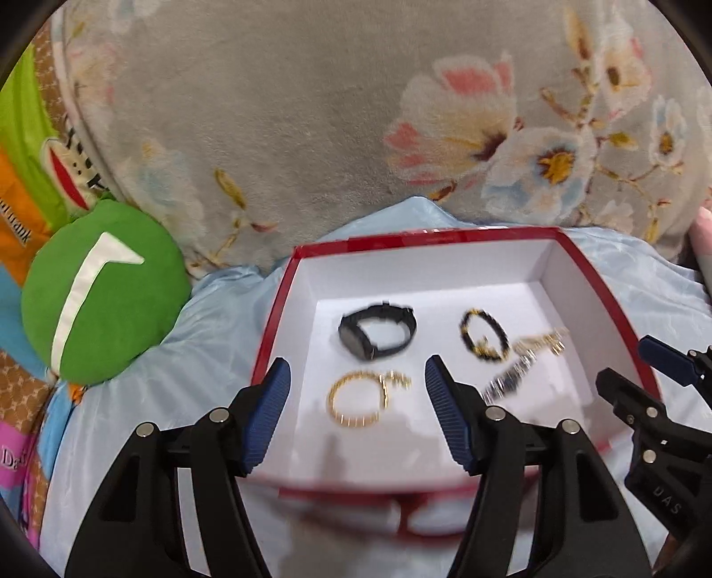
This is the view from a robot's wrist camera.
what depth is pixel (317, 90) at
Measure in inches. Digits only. 9.7
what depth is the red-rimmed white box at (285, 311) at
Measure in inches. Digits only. 10.1
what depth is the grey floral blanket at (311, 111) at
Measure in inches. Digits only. 10.5
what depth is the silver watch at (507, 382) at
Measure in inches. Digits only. 9.0
